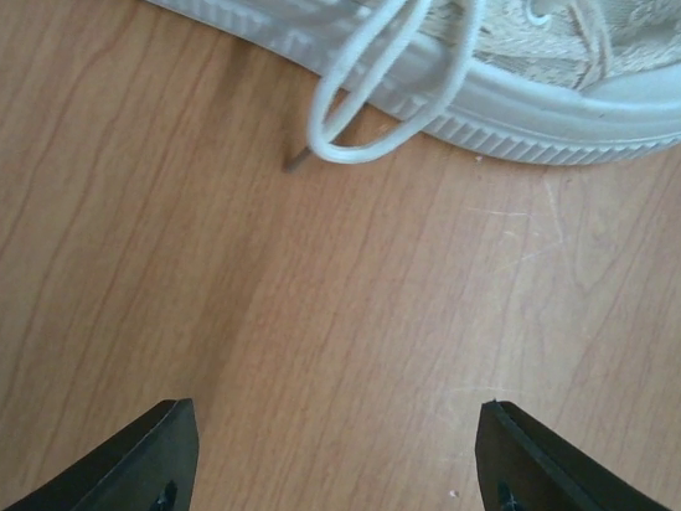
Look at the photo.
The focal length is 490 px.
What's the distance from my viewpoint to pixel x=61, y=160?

15.6 cm

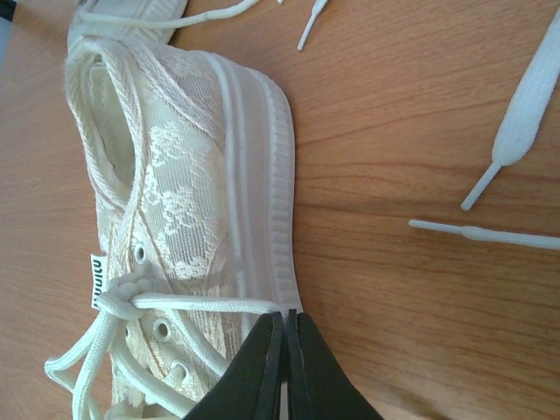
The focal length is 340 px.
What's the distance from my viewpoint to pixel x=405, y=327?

12.5 cm

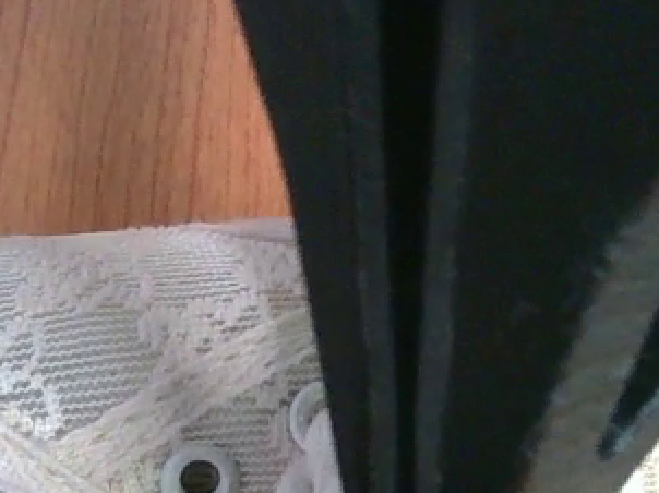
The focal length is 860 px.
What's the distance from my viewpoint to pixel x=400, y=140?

5.1 cm

